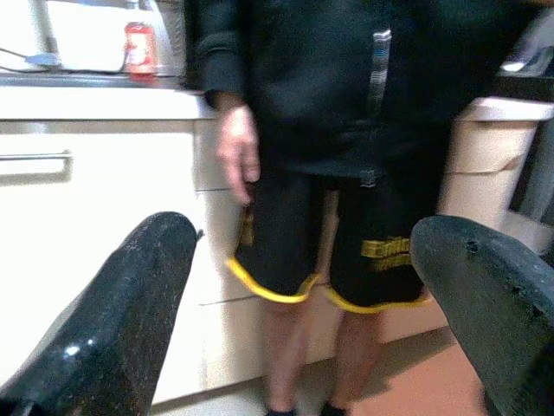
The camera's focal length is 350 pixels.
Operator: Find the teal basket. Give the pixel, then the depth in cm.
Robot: not visible
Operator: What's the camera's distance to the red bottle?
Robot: 83.3 centimeters
